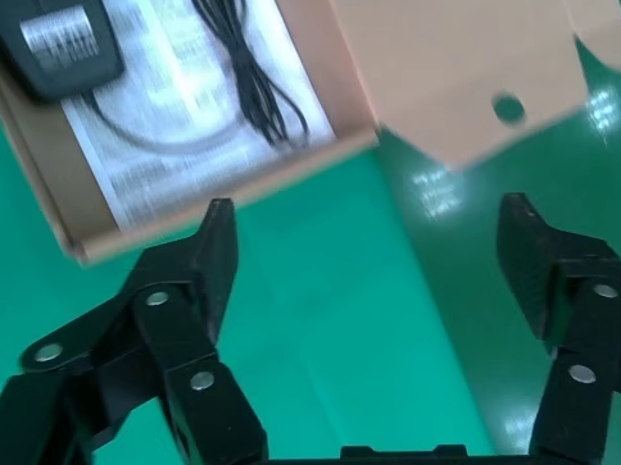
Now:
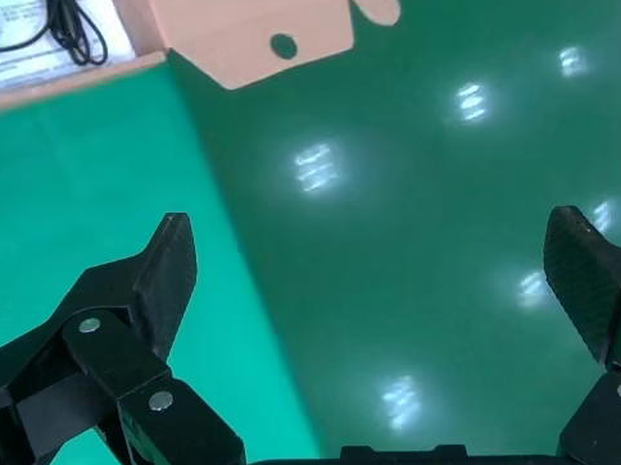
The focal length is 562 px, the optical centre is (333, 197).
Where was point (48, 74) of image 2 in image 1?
[245, 169]
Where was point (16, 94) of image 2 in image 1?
[214, 196]
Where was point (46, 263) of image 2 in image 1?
hidden
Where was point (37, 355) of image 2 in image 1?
on the gripper
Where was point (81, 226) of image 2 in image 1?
[286, 344]
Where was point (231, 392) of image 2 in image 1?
out of view
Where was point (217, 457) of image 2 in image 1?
on the gripper
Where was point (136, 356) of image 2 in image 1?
on the gripper
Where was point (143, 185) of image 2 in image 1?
[350, 289]
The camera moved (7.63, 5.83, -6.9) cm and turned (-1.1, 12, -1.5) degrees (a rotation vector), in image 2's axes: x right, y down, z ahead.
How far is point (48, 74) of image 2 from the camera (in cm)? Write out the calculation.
Same point in image 1: (245, 169)
Lens distortion: small
With the camera's turn undone = (245, 169) rotated by (1.1, -12, 1.5) degrees = (119, 152)
Shift in y = 152 - 74 = 78 px
Pixels from centre = 152 - 197 = -45 px
Depth = (focal length · move down - pixels from centre · move ahead) / shift = (562 · 5.83 - (-45) · (-6.9)) / 78 = (3276.46 - 310.5) / 78 = 2965.96 / 78 = 38.0 cm
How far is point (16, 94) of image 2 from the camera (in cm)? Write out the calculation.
Same point in image 1: (214, 196)
Lens distortion: small
With the camera's turn undone = (214, 196) rotated by (1.1, -12, 1.5) degrees = (83, 180)
Shift in y = 180 - 94 = 86 px
Pixels from centre = 180 - 197 = -17 px
Depth = (focal length · move down - pixels from centre · move ahead) / shift = (562 · 5.83 - (-17) · (-6.9)) / 86 = (3276.46 - 117.3) / 86 = 3159.16 / 86 = 36.7 cm
